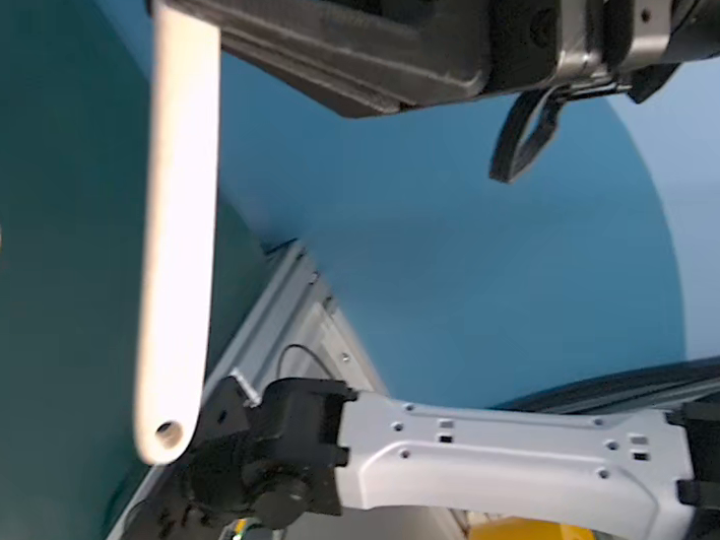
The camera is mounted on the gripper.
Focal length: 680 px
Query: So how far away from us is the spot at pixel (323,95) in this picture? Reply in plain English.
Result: Roughly 0.181 m from the viewpoint.
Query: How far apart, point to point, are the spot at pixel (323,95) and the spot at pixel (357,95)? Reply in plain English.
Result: About 0.009 m, straight-line.
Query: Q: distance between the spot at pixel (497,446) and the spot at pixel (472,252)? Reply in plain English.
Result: It comes to 0.247 m.
